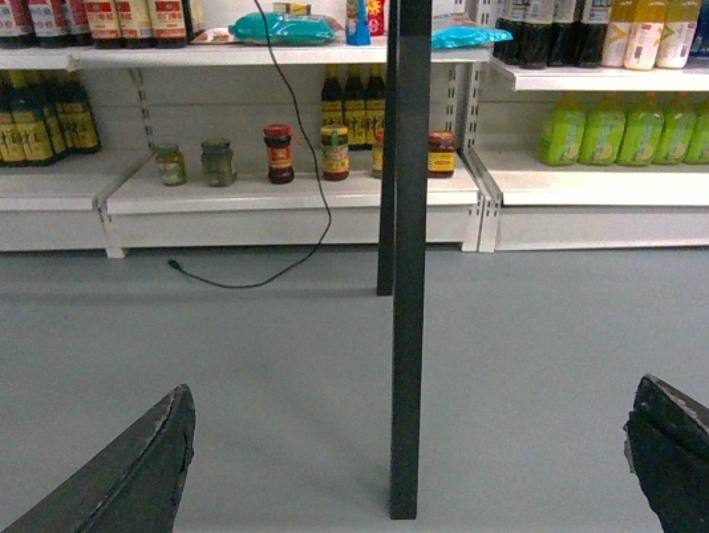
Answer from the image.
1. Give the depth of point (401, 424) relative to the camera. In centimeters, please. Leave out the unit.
67.8
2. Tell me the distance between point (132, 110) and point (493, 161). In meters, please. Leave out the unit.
1.045
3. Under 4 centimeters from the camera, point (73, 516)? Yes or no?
No.
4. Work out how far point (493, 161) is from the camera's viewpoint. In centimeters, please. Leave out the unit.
146.9
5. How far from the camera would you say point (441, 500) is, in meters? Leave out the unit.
0.741
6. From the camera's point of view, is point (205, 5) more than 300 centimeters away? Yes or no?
No.
